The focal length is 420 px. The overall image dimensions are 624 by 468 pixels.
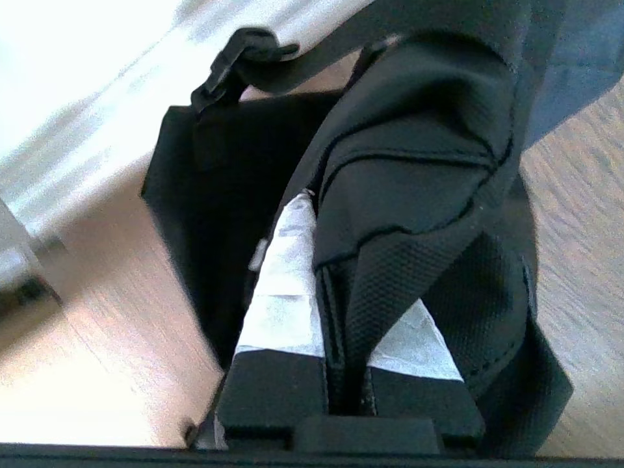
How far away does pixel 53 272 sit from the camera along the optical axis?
0.688m

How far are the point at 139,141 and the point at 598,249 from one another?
58.6 centimetres

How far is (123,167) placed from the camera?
20.55 inches

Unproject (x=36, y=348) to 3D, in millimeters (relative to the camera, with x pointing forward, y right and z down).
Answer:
(782, -537, 223)

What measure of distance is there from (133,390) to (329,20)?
720 mm

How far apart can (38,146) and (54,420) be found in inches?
25.20

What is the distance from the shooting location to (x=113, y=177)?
528mm

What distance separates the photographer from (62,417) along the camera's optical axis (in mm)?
853

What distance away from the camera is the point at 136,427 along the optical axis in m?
0.821

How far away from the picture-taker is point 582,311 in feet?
1.914

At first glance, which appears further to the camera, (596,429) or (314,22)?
(596,429)

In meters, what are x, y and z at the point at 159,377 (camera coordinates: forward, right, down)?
(0.748, -0.278, 0.261)

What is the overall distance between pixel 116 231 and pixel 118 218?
0.075ft

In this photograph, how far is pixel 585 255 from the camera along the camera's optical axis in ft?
1.807

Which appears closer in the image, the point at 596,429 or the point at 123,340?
the point at 596,429

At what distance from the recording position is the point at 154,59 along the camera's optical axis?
0.460 meters

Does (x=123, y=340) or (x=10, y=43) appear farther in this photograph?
(x=123, y=340)
